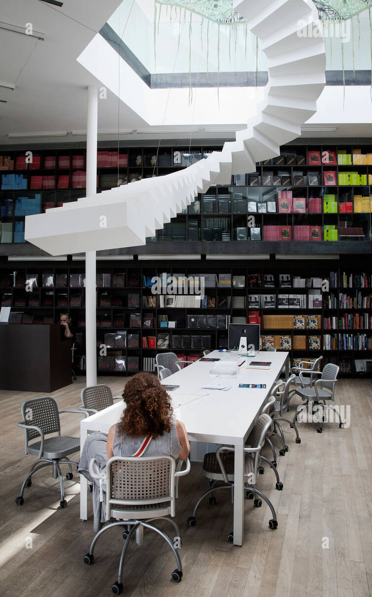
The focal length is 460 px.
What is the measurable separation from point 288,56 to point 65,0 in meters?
2.80

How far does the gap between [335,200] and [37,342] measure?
7019 millimetres

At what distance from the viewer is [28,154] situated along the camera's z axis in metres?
10.8

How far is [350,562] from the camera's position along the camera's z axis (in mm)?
3156

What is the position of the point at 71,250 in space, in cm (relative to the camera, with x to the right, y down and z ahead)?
(-76, -32, 302)

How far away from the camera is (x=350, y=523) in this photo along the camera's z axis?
3751 mm

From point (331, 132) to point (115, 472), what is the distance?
29.9 feet

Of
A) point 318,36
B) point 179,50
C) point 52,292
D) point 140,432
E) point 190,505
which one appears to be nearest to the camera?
point 140,432

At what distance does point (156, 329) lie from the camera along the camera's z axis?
10428mm

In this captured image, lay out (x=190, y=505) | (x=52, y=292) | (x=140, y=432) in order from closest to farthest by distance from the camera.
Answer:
(x=140, y=432)
(x=190, y=505)
(x=52, y=292)

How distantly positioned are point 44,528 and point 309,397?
410cm

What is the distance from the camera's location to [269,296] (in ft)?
34.0

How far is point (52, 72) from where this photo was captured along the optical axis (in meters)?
7.39

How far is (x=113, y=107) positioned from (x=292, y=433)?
6.61m

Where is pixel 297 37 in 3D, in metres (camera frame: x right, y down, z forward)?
(1.22, -2.87, 5.13)

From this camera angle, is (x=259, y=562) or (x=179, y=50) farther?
(x=179, y=50)

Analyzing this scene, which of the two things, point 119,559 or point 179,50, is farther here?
point 179,50

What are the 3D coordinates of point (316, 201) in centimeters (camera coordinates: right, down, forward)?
(287, -213, 1016)

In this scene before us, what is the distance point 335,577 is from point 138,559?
4.37ft

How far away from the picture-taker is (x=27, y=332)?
8.68 m

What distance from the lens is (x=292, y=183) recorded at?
33.7 ft

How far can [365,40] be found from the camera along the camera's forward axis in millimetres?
8807

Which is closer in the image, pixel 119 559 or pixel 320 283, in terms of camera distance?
pixel 119 559
